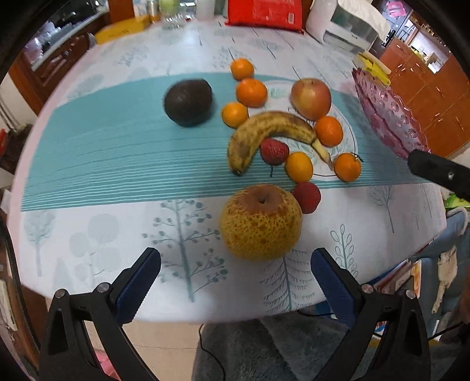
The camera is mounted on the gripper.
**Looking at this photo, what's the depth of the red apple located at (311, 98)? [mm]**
220 millimetres

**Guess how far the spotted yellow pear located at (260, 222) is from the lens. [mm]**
141 millimetres

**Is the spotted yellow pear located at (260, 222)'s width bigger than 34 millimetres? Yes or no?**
yes

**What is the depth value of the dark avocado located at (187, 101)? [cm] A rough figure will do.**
18 centimetres

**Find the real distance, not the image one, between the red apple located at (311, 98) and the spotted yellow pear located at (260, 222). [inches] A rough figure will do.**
8 inches

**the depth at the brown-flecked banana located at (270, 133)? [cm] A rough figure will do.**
21 centimetres

